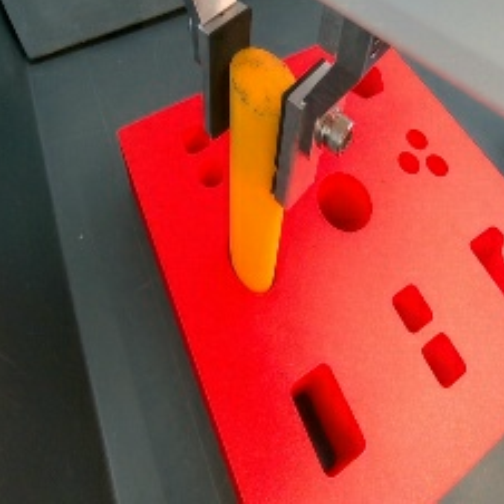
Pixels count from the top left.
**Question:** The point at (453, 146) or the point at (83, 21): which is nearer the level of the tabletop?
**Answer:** The point at (83, 21).

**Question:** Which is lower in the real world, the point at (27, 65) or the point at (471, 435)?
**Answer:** The point at (27, 65).

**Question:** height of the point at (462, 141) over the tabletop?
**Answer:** 2.0 in.

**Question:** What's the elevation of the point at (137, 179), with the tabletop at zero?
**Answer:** 1.9 in.

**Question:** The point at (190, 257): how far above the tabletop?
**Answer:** 1.9 in.

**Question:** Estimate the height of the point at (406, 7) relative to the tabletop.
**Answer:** 7.7 in.

